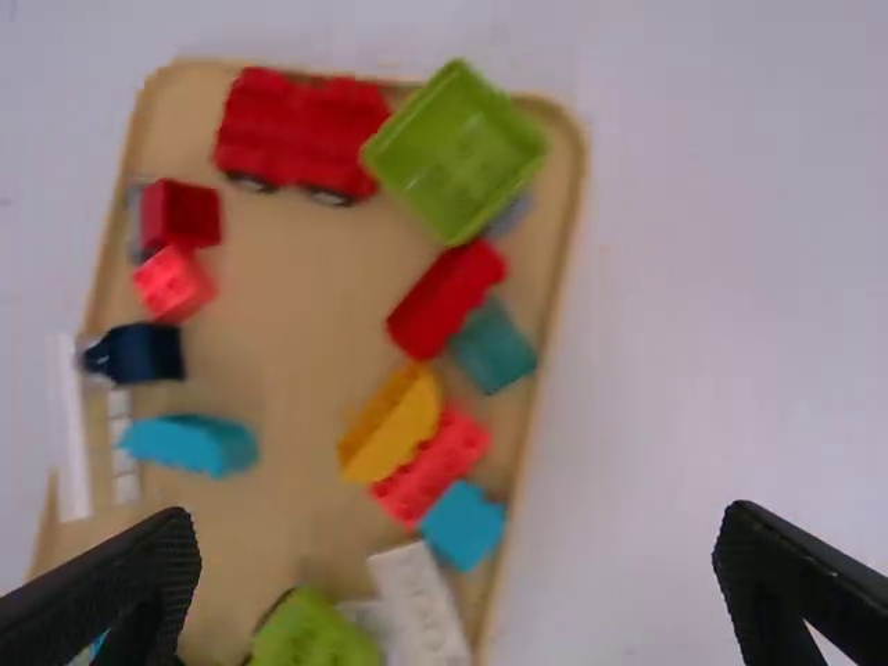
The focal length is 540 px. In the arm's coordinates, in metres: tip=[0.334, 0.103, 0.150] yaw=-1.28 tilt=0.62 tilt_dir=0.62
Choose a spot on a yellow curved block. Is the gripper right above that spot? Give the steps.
Yellow curved block: at (391, 423)
Where the gripper would land: (540, 450)
Offset right in the picture ≈ -0.065 m
Offset up in the picture ≈ 0.014 m
Picture right, in the arm's axes = (cos(yaw), sin(yaw)) = (cos(-1.28), sin(-1.28)) = (0.287, -0.958)
Picture up, in the arm's axes = (-sin(yaw), cos(yaw)) = (0.958, 0.287)
Move = offset right × picture right + offset up × picture up = -0.065 × (0.287, -0.958) + 0.014 × (0.958, 0.287) = (-0.005, 0.066) m
Goal = tip + move = (0.334, 0.103) + (-0.005, 0.066) = (0.329, 0.169) m
Distance to move = √((-0.005)² + 0.066²) = 0.066 m
Lined up (within 0.02 m)? 0.066 ≥ 0.02, so no
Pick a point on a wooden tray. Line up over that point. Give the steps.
Wooden tray: at (305, 304)
Where the gripper would land: (540, 450)
Offset right in the picture ≈ -0.125 m
Offset up in the picture ≈ 0.078 m
Picture right, in the arm's axes = (cos(yaw), sin(yaw)) = (cos(-1.28), sin(-1.28)) = (0.287, -0.958)
Picture up, in the arm's axes = (-sin(yaw), cos(yaw)) = (0.958, 0.287)
Move = offset right × picture right + offset up × picture up = -0.125 × (0.287, -0.958) + 0.078 × (0.958, 0.287) = (0.039, 0.142) m
Goal = tip + move = (0.334, 0.103) + (0.039, 0.142) = (0.373, 0.245) m
Distance to move = √(0.039² + 0.142²) = 0.147 m
Lined up already (within 0.02 m)? 0.147 ≥ 0.02, so no
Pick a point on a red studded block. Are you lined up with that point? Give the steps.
Red studded block: at (434, 468)
Where the gripper would land: (540, 450)
Offset right in the picture ≈ -0.050 m
Offset up in the picture ≈ -0.008 m
Picture right, in the arm's axes = (cos(yaw), sin(yaw)) = (cos(-1.28), sin(-1.28)) = (0.287, -0.958)
Picture up, in the arm's axes = (-sin(yaw), cos(yaw)) = (0.958, 0.287)
Move = offset right × picture right + offset up × picture up = -0.050 × (0.287, -0.958) + (-0.008) × (0.958, 0.287) = (-0.022, 0.046) m
Goal = tip + move = (0.334, 0.103) + (-0.022, 0.046) = (0.312, 0.149) m
Distance to move = √((-0.022)² + 0.046²) = 0.051 m
Lined up (within 0.02 m)? 0.051 ≥ 0.02, so no
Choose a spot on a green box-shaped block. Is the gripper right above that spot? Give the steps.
Green box-shaped block: at (458, 151)
Where the gripper would land: (540, 450)
Offset right in the picture ≈ -0.030 m
Offset up in the picture ≈ 0.140 m
Picture right, in the arm's axes = (cos(yaw), sin(yaw)) = (cos(-1.28), sin(-1.28)) = (0.287, -0.958)
Picture up, in the arm's axes = (-sin(yaw), cos(yaw)) = (0.958, 0.287)
Move = offset right × picture right + offset up × picture up = -0.030 × (0.287, -0.958) + 0.140 × (0.958, 0.287) = (0.126, 0.069) m
Goal = tip + move = (0.334, 0.103) + (0.126, 0.069) = (0.460, 0.172) m
Distance to move = √(0.126² + 0.069²) = 0.144 m
Lined up (within 0.02 m)? 0.144 ≥ 0.02, so no
